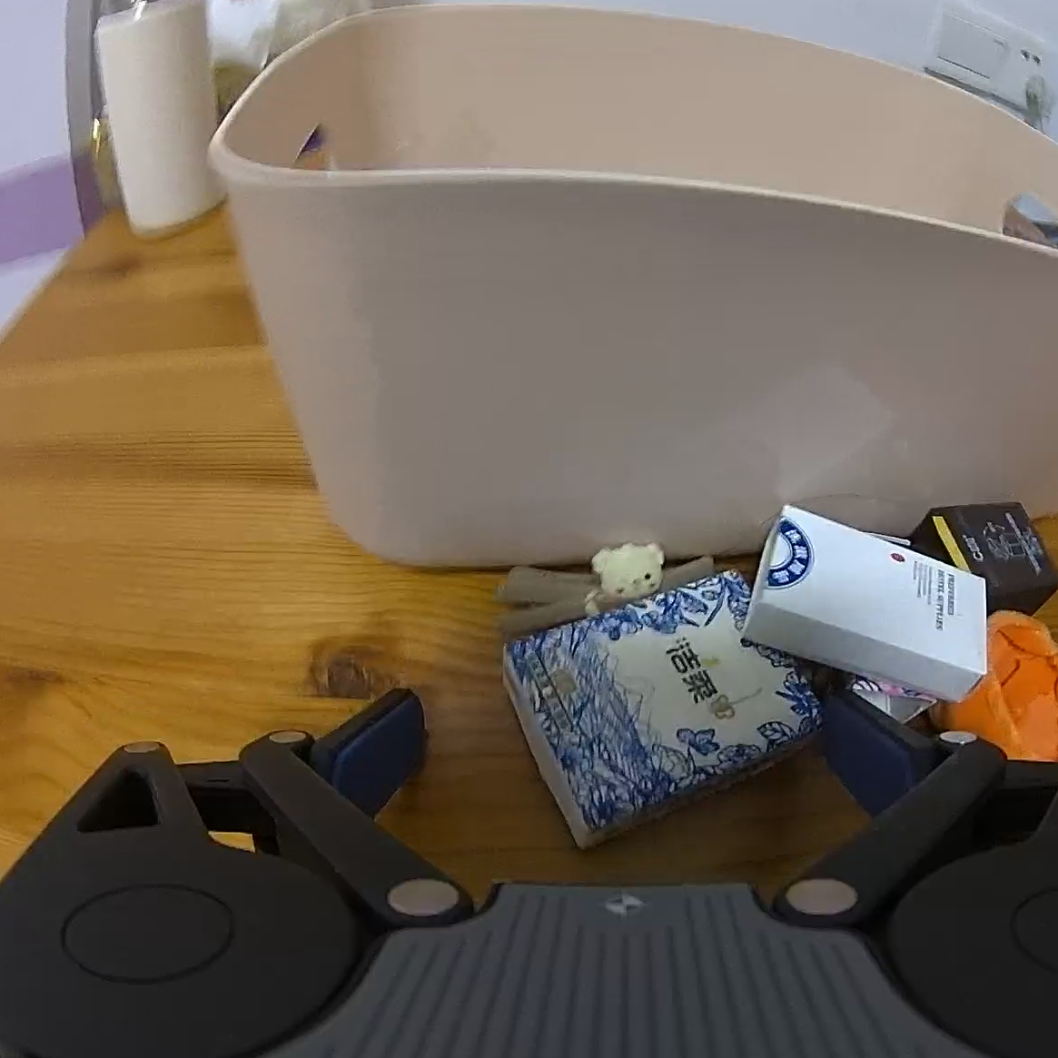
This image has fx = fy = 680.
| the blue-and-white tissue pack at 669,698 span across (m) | 0.058 |
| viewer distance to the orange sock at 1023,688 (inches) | 6.0 |
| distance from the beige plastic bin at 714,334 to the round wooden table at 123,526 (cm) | 19.0 |
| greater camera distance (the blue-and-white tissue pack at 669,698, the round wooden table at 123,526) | round wooden table |
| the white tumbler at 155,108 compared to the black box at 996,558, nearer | black box |
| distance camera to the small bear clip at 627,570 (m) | 0.168 |
